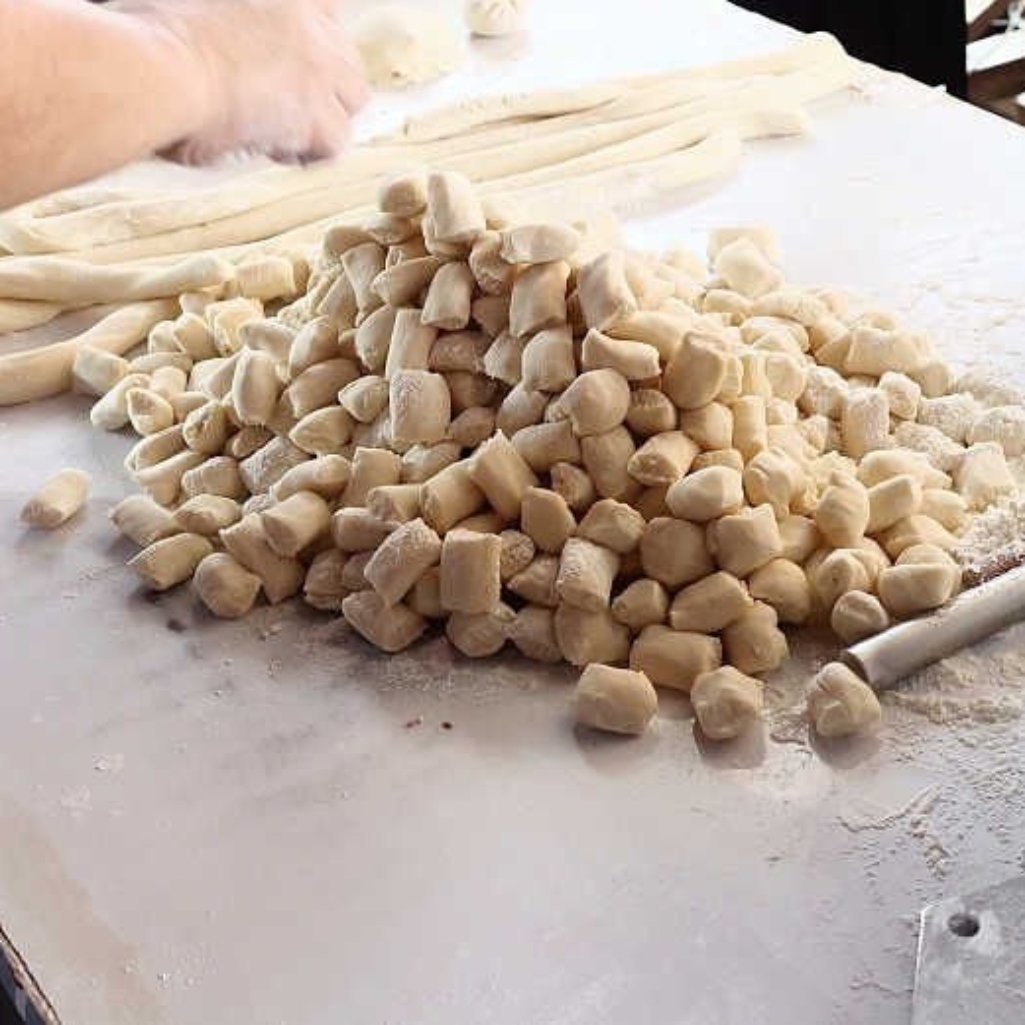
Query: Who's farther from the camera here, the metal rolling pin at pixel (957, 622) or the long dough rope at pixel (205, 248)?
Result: the long dough rope
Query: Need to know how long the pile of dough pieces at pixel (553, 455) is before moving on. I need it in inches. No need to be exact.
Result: 19 inches
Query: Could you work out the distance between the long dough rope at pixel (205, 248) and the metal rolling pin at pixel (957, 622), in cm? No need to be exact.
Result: 60 centimetres
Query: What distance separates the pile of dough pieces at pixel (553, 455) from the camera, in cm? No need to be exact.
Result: 130 centimetres
